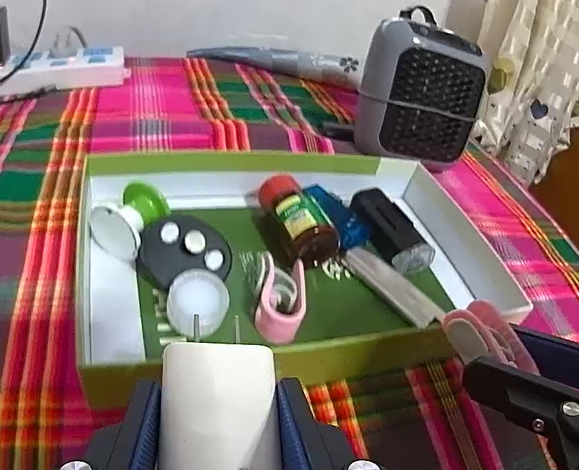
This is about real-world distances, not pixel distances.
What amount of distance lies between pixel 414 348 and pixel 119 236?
0.15 meters

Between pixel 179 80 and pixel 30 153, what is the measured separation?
21.2 cm

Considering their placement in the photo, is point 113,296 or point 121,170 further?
point 121,170

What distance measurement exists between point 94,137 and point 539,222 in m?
0.43

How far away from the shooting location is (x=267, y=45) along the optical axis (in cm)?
65.8

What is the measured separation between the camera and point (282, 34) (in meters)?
0.66

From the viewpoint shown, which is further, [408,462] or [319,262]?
[319,262]

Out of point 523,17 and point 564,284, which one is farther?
point 523,17

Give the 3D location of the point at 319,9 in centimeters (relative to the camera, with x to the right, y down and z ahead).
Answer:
(6.4, -38.1, 64.8)

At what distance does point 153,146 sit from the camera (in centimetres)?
30.9

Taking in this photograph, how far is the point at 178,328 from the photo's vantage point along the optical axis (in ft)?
0.60

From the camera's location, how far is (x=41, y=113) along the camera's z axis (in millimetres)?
328

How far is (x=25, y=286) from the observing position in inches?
7.31

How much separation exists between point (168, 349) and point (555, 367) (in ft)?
0.49

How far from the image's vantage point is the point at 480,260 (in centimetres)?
26.0

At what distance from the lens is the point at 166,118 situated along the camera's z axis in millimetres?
341

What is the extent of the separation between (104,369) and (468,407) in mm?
180

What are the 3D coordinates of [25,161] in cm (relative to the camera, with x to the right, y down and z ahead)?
(-19.0, -6.0, 26.5)

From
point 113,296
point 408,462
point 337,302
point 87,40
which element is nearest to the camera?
point 408,462

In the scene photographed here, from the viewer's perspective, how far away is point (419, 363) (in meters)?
0.21

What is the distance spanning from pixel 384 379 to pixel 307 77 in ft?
1.36

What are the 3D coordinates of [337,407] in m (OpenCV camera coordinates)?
(0.024, 0.077, 0.180)

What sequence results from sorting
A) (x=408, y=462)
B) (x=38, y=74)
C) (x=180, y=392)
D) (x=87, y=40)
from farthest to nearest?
(x=87, y=40), (x=38, y=74), (x=408, y=462), (x=180, y=392)
